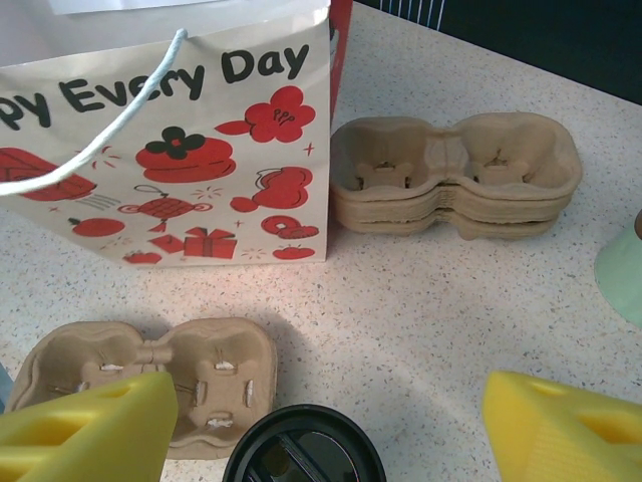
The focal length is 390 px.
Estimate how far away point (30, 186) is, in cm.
15.7
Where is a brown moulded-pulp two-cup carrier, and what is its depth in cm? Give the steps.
Position in the image: (496, 175)
Opposite edges: (455, 125), (457, 228)
Span in the image = √((457 - 455)² + (228 - 125)²) = 103 px
Physical span ≈ 9.5 cm
Distance from the camera = focal length · physical span / span in the image = 390 · 9.5 / 103 = 36.0 cm
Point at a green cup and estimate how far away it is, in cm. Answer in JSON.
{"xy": [618, 261], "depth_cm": 33.9}
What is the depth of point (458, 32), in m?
0.588
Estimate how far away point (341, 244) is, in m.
0.413
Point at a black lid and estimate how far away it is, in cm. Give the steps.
Position in the image: (304, 442)
Opposite edges: (238, 443), (371, 443)
Span in the image = 371 - 238 = 133 px
Physical span ≈ 7.4 cm
Distance from the camera = focal length · physical span / span in the image = 390 · 7.4 / 133 = 21.7 cm
